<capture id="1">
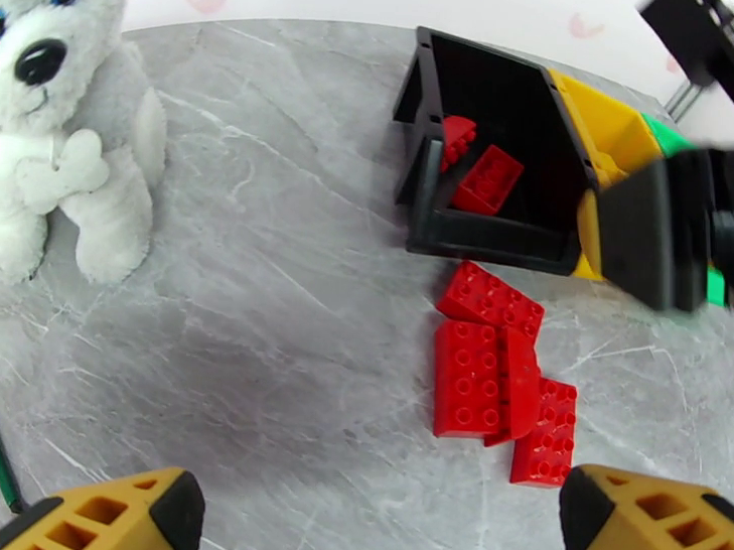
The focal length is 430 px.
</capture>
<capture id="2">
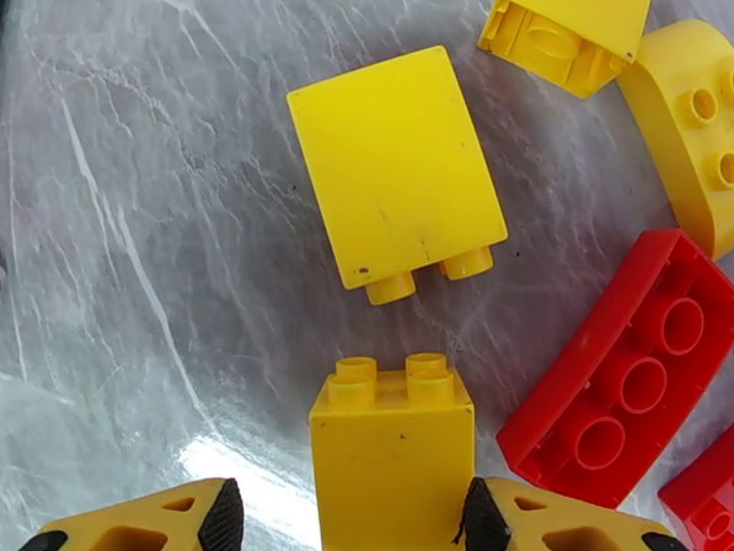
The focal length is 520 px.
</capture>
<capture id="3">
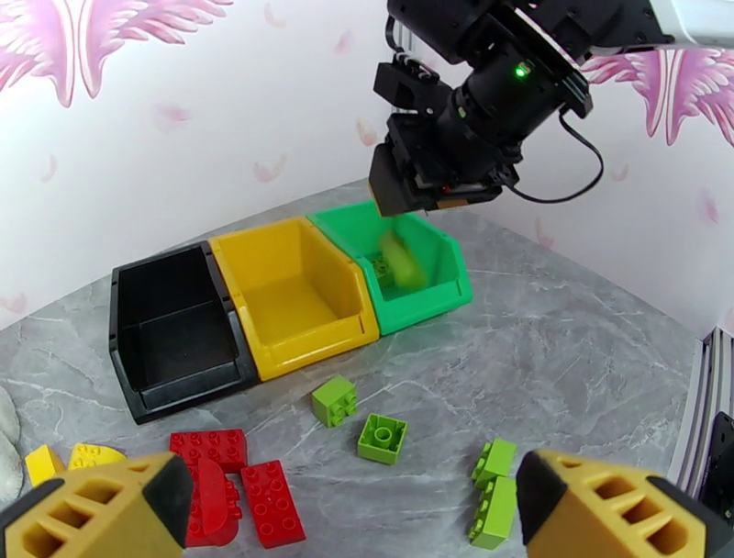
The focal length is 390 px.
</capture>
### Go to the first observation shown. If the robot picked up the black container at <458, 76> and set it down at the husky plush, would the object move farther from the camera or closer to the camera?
closer

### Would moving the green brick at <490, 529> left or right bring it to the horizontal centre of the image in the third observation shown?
left

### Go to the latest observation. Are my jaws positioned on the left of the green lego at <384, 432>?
yes

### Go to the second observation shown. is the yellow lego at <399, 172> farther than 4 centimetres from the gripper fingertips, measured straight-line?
yes

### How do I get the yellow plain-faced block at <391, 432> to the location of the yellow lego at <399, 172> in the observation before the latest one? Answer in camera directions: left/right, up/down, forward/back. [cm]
right by 0.1 centimetres; up by 4.8 centimetres; back by 0.1 centimetres

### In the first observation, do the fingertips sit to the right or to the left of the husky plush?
right

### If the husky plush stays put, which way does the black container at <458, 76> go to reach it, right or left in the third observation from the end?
left

